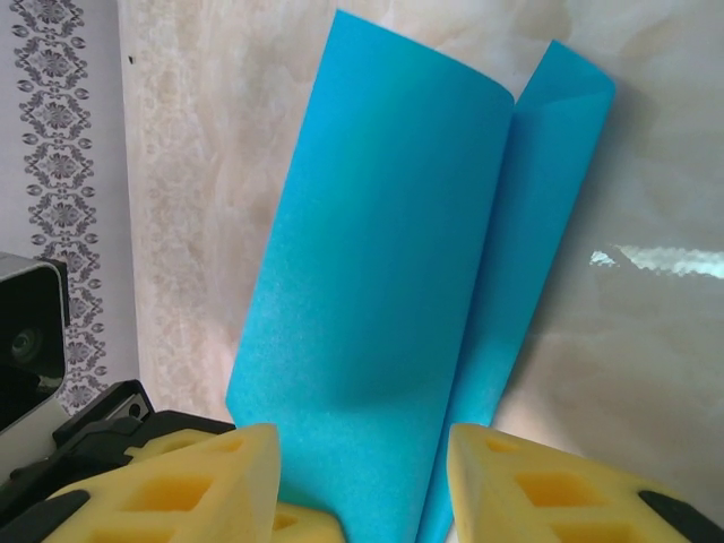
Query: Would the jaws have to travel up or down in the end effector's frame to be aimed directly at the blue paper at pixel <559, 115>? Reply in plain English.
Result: The gripper should go up.
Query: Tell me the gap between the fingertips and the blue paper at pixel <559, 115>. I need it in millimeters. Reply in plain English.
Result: Looks like 77 millimetres.
